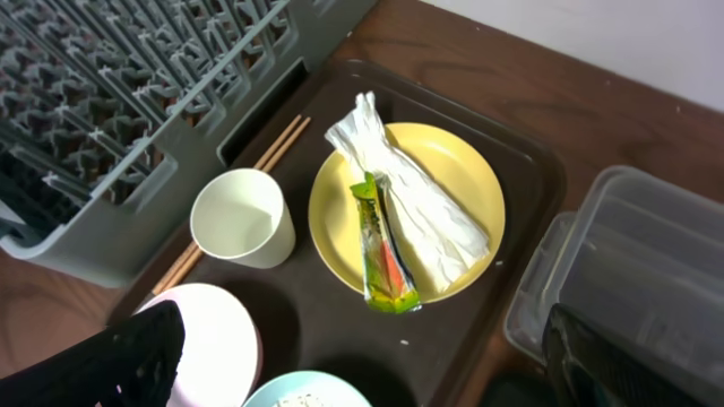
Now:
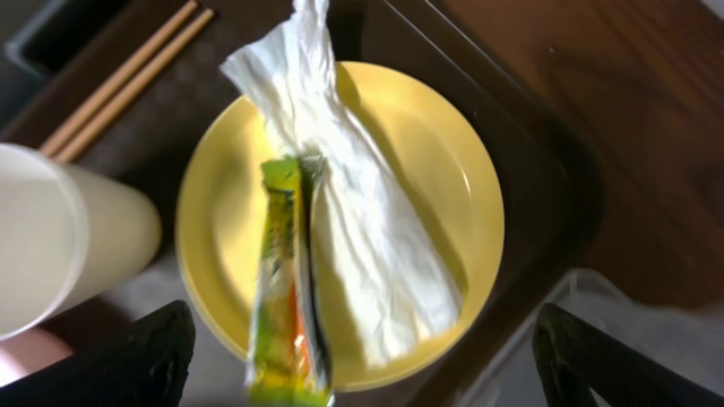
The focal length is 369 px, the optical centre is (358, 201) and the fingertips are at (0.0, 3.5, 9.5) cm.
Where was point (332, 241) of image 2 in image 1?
[400, 220]
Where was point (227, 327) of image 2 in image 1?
[345, 278]
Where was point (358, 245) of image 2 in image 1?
[416, 217]
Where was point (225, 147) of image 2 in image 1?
[328, 181]
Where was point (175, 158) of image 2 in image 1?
[298, 195]
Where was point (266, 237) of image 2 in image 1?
[361, 221]
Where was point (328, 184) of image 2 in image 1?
[390, 189]
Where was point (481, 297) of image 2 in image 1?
[499, 237]
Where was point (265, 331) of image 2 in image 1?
[370, 267]
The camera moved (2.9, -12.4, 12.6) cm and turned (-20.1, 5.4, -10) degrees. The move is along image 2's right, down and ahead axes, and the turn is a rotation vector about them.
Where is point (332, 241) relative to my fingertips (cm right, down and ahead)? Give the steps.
In image 1: (400, 220)
Lens distortion: small
Without the rotation = (400, 220) rotated by (20.1, -5.4, 10) degrees = (373, 92)
Parallax in y = 92 - 241 = -149 px
Pixels from centre = 92 - 201 = -109 px
Depth = (focal length × move down - pixels from centre × move ahead) / parallax = (369 × (-12.4) - (-109) × 12.6) / (-149) = (-4575.6 - (-1373.4)) / (-149) = -3202.2 / (-149) = 21.5 cm
Right of the camera = (x - centre x) × depth / focal length = (332 - 358) × 21.5 / 369 = -1.5 cm
Down from the camera = (y - centre y) × depth / focal length = (241 - 201) × 21.5 / 369 = 2.3 cm
Offset = (right, down, depth) - fingertips = (-1.5, 2.3, 21.5) - (0.0, 3.5, 9.5) = (-1.5, -1.2, 12.0) cm
Would the fingertips close on that exact spot? no
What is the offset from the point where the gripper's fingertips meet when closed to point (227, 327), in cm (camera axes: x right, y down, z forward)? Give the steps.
In image 1: (345, 278)
Lens distortion: small
Without the rotation = (345, 278) rotated by (20.1, -5.4, 10) degrees = (308, 141)
Parallax in y = 141 - 327 = -186 px
Pixels from centre = 141 - 201 = -60 px
Depth = (focal length × move down - pixels from centre × move ahead) / parallax = (369 × (-12.4) - (-60) × 12.6) / (-186) = (-4575.6 - (-756)) / (-186) = -3819.6 / (-186) = 20.5 cm
Right of the camera = (x - centre x) × depth / focal length = (227 - 358) × 20.5 / 369 = -7.3 cm
Down from the camera = (y - centre y) × depth / focal length = (327 - 201) × 20.5 / 369 = 7.0 cm
Offset = (right, down, depth) - fingertips = (-7.3, 7.0, 20.5) - (0.0, 3.5, 9.5) = (-7.3, 3.5, 11.0) cm
Would the fingertips close on that exact spot? no
